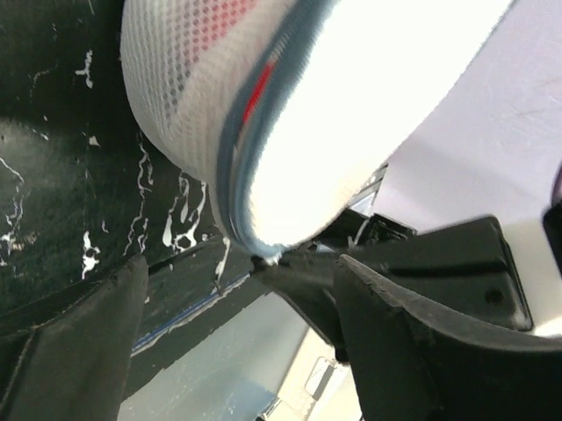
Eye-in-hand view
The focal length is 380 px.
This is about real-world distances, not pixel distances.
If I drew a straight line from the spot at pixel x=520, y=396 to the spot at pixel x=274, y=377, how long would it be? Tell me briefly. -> Best guess: 28.9 inches.
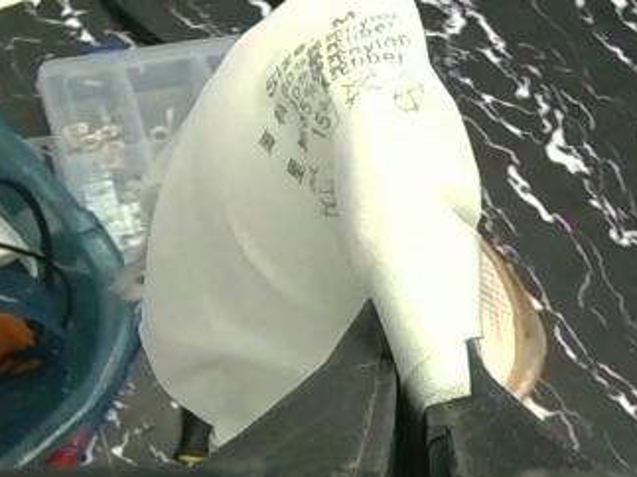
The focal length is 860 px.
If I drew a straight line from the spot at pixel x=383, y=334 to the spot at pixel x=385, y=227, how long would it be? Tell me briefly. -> Best guess: 0.6 inches.
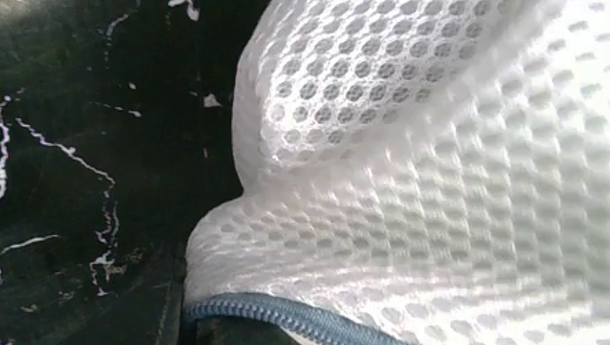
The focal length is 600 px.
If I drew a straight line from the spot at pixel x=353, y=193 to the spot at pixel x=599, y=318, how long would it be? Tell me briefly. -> Best guess: 1.6 inches.
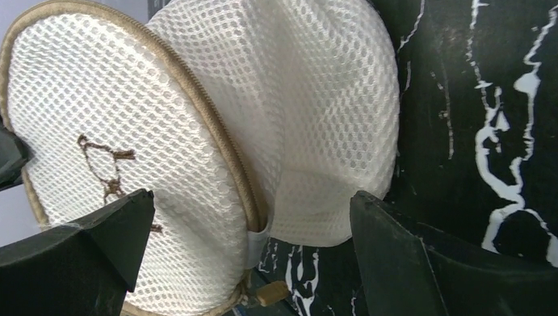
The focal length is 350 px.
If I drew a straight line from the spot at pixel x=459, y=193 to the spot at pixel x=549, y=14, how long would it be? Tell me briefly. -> Best guess: 2.8 inches.
